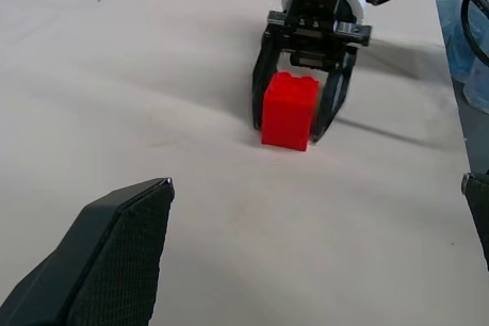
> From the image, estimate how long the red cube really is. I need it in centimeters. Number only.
4.8
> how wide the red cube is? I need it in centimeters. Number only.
3.2
